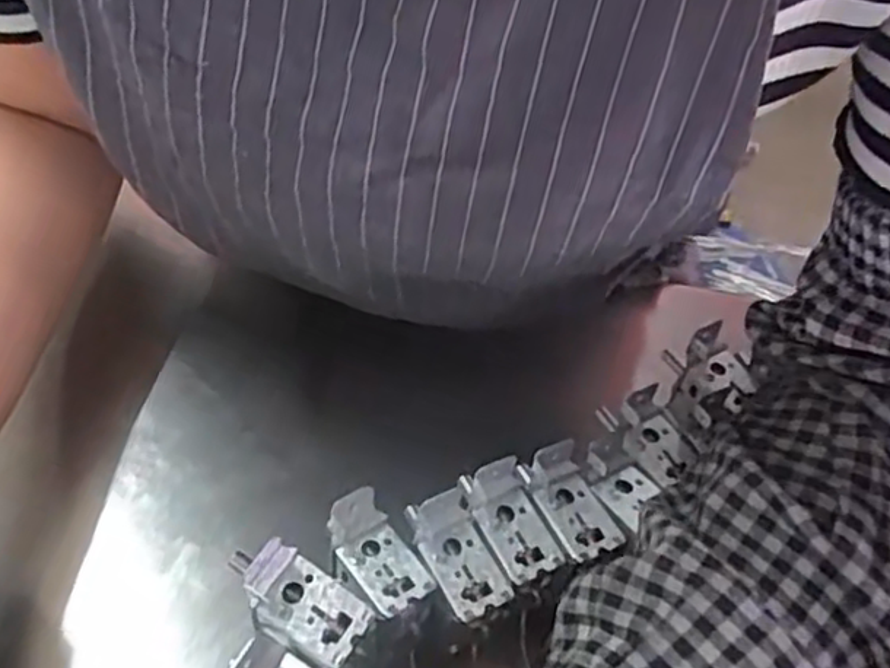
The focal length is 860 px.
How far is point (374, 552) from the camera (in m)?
0.294
